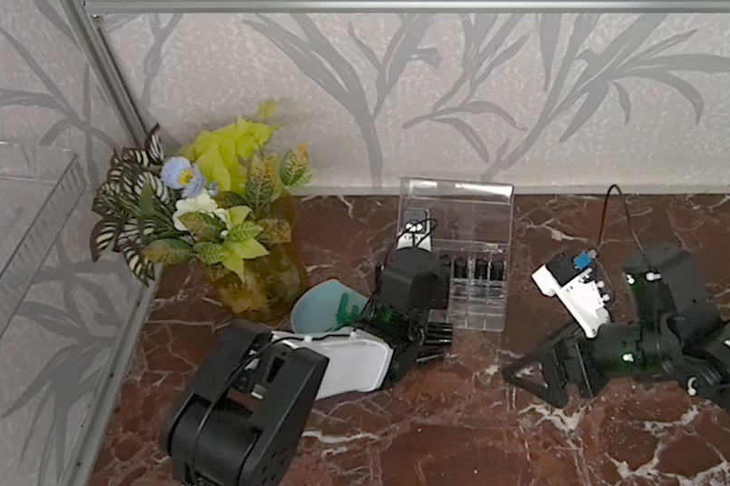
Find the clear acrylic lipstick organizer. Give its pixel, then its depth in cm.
(475, 233), 117.2 cm
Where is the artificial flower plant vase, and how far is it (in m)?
(220, 201), 0.905 m
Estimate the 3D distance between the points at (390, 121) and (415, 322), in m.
0.47
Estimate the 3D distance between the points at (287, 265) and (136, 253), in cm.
27.6
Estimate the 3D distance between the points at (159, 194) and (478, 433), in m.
0.54
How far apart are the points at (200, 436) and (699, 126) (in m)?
0.97
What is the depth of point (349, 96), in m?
1.12
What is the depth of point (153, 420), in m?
0.95
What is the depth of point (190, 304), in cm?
108.0
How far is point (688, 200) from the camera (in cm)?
122.4
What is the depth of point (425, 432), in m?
0.94
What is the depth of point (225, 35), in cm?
103.2
